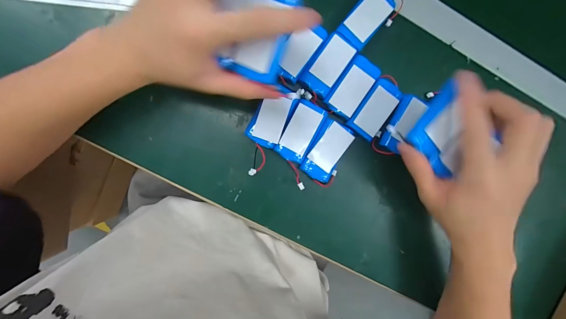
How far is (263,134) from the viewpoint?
0.289 m

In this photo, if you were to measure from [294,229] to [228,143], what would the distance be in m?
0.130

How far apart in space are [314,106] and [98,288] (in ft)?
0.862

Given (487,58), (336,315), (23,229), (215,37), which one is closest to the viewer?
(215,37)

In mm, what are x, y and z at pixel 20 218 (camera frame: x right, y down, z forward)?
(-269, 60, 268)

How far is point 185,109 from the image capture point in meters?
0.301

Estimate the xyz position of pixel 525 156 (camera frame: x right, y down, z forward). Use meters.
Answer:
(0.204, -0.002, 0.220)

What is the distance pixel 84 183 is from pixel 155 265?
0.585 metres

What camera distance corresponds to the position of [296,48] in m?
0.284

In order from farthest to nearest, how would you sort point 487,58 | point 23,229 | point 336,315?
point 336,315
point 487,58
point 23,229

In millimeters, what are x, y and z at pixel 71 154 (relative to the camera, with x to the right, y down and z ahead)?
(-515, -11, 636)

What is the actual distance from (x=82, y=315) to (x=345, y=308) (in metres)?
1.086

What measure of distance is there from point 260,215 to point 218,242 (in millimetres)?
85

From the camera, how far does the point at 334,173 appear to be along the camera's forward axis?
0.312 meters

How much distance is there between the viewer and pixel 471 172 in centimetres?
22.4

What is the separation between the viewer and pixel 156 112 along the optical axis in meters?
0.296

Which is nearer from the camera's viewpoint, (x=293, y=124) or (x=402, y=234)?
(x=293, y=124)

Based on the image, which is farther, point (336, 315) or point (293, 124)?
point (336, 315)

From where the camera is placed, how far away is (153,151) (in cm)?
29.8

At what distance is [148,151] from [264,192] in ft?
0.457

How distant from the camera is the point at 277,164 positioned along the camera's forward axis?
1.006 ft

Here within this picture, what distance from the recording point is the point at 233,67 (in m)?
0.216

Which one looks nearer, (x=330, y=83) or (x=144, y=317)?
(x=144, y=317)
